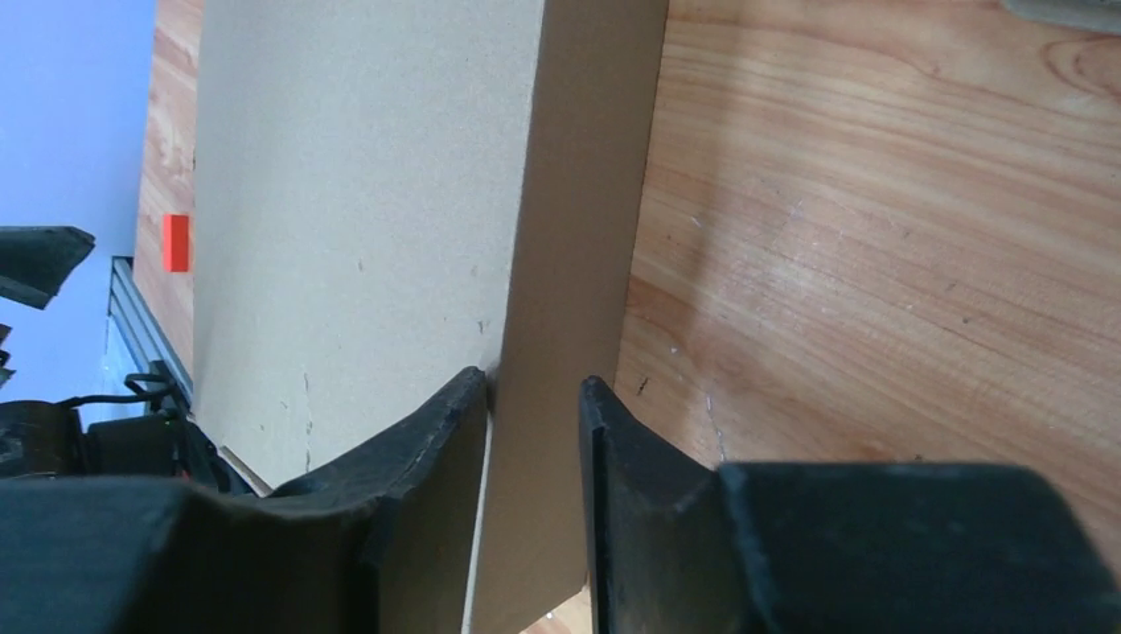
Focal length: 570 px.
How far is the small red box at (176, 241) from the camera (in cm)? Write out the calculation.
True size ≈ 4.9 cm
Edge pixels: (176, 214), (176, 271)
Apparent size = 271 - 214 = 57 px
Distance from the camera = focal length * true size / apparent size = 570 * 4.9 / 57 = 49.0 cm
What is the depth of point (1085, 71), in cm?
11.6
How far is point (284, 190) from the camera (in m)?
0.220
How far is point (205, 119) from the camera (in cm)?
27.6
